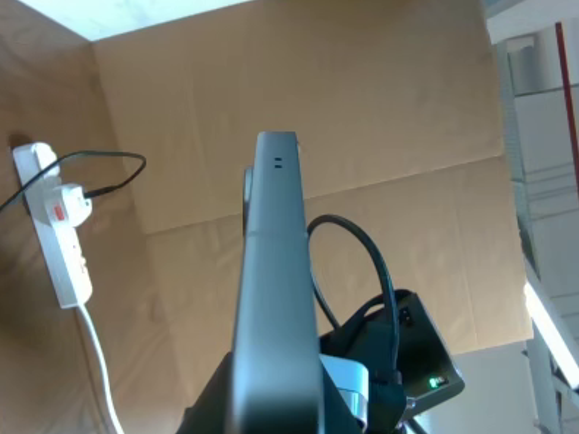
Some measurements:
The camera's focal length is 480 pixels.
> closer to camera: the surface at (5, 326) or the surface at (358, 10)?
The surface at (5, 326) is the nearer one.
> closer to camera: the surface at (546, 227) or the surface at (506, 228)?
The surface at (506, 228) is the nearer one.
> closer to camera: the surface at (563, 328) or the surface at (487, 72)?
The surface at (487, 72) is the nearer one.
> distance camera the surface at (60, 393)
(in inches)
The depth is 21.2 inches.
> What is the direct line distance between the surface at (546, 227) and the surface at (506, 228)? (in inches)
Close to 109.0 inches.
